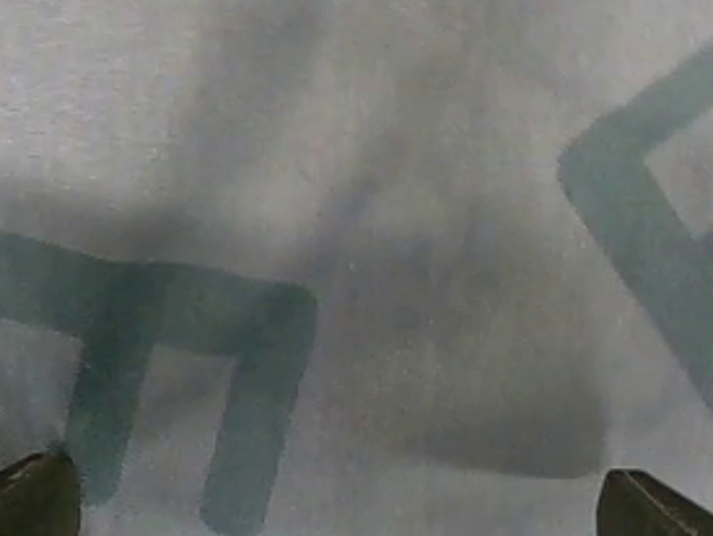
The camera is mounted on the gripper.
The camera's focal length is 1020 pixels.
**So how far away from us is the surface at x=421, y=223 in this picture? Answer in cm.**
13.5cm

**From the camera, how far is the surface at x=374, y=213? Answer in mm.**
134mm

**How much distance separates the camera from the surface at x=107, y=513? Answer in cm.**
14.6cm

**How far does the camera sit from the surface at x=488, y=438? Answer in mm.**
148mm

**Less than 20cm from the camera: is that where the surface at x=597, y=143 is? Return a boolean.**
True

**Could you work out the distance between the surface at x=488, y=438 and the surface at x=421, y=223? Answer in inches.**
1.4in

